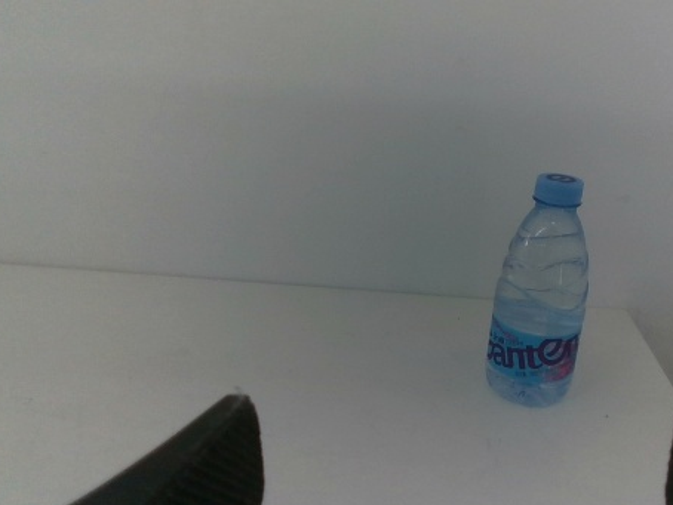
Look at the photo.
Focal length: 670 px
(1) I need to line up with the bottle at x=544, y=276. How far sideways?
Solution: 6.6 cm right.
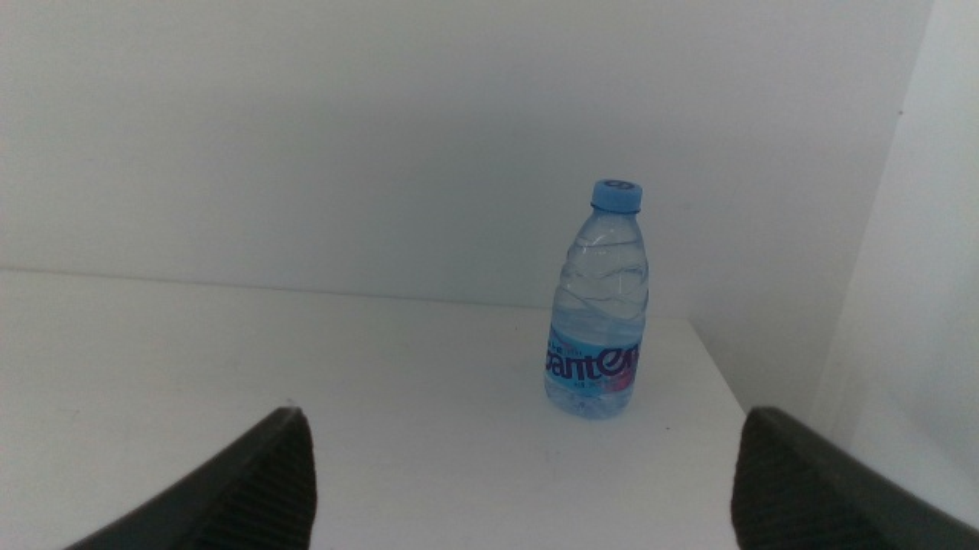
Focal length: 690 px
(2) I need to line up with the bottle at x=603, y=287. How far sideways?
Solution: 6.4 cm right.
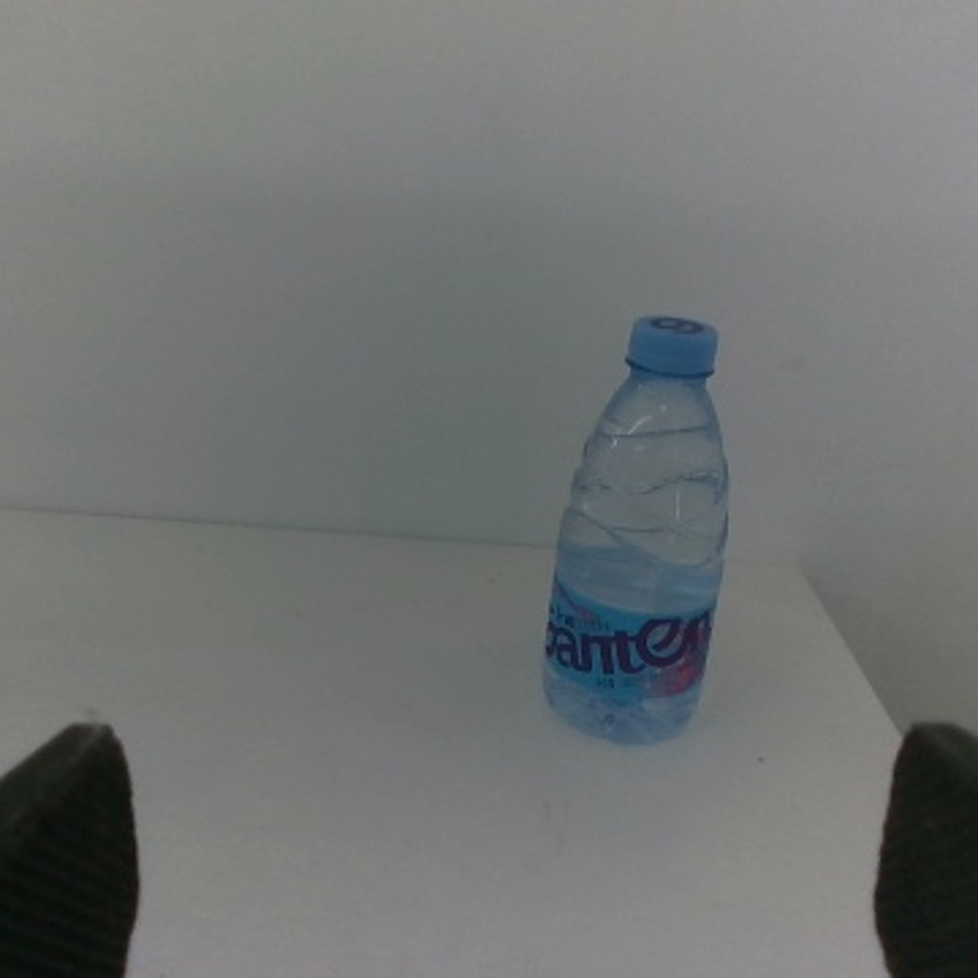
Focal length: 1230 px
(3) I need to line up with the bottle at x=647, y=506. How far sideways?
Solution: 6.4 cm right.
